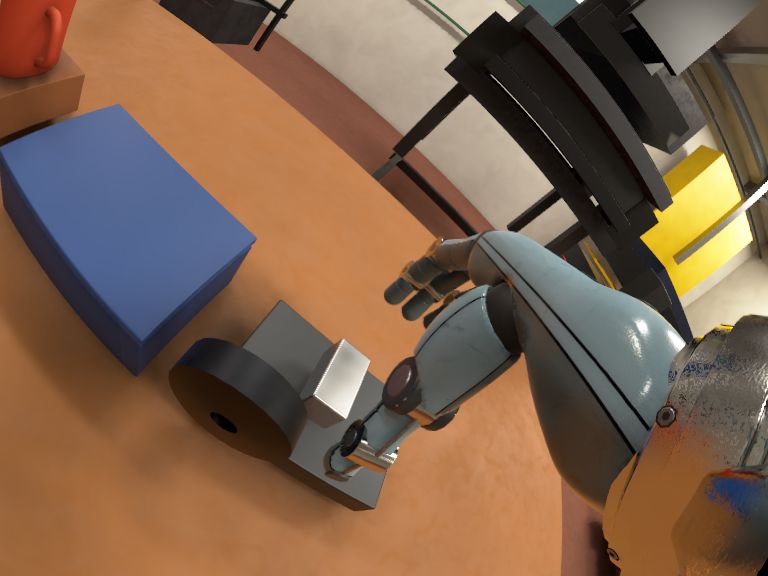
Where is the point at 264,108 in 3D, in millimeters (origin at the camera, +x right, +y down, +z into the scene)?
(-228, -343, 556)

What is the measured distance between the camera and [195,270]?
0.716ft

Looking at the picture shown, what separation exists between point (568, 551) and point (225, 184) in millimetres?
2953

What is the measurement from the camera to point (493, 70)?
4.464 feet

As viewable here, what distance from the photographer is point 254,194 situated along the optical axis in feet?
1.350

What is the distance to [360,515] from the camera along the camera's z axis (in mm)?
263

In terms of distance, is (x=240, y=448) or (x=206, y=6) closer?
(x=240, y=448)

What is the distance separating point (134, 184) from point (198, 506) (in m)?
0.252

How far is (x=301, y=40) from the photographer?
3.832 meters

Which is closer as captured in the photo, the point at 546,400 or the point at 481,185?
the point at 546,400

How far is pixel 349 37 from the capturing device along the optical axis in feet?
12.133

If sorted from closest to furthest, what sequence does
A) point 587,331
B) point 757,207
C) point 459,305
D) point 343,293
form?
1. point 587,331
2. point 459,305
3. point 343,293
4. point 757,207

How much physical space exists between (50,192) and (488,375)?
0.976 feet

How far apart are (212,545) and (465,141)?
4690 millimetres

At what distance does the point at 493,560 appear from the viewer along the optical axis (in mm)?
317

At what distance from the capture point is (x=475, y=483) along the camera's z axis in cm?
38.2

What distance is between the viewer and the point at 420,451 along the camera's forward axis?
1.173 ft

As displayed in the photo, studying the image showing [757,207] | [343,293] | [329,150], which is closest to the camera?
[343,293]

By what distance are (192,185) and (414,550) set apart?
1.339ft

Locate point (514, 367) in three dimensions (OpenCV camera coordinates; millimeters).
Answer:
(265, 162, 640)

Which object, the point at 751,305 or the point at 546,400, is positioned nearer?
the point at 546,400

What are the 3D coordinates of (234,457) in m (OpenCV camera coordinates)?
(-0.118, 0.134, 0.226)

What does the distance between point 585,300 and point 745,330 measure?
0.128ft
